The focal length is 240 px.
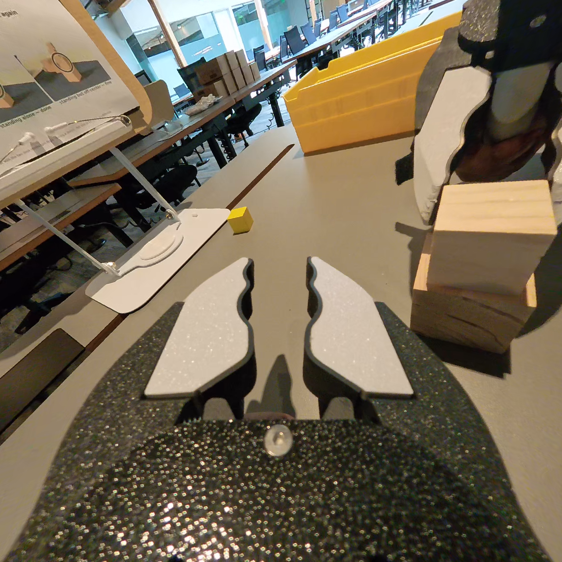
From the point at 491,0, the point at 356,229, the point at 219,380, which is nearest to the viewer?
the point at 219,380

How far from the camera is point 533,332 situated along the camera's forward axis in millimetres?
145

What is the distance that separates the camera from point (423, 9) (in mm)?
4788

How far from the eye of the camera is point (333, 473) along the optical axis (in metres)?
0.04

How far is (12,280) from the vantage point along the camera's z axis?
1.38 meters

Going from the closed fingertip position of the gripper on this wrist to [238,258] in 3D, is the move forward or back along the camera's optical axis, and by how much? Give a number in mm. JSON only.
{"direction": "forward", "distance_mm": 159}

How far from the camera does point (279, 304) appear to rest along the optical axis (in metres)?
0.23

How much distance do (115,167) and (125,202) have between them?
278 mm

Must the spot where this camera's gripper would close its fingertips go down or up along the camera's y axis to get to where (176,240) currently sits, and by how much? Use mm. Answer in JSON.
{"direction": "up", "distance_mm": 56}

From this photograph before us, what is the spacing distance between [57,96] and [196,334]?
1.365 feet

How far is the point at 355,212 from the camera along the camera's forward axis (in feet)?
0.95

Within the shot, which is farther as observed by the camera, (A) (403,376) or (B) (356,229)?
(B) (356,229)

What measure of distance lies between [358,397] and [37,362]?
1.307 feet

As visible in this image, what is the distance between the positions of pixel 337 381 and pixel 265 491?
0.104 ft

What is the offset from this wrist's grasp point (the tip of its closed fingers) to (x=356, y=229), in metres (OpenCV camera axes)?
(0.085, -0.048, 0.122)

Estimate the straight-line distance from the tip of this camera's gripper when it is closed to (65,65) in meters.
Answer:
0.41

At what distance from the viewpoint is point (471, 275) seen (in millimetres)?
117

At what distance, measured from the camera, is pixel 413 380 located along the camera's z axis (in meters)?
0.07

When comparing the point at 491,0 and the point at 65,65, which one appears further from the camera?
the point at 65,65

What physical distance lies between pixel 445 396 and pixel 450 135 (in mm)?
143

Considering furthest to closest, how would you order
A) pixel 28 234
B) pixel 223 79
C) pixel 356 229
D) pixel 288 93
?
pixel 223 79 > pixel 28 234 > pixel 288 93 > pixel 356 229

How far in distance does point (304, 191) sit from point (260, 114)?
5257mm

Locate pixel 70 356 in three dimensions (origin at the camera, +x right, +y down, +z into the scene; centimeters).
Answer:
(-24.7, 8.8, 27.7)

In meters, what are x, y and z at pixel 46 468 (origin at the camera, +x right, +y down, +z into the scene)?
(-0.188, 0.150, 0.189)

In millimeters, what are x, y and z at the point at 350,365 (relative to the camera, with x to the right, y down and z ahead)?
(21, 25, 70)

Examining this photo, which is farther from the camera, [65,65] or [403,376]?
[65,65]

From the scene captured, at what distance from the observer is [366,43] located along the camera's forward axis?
437.6cm
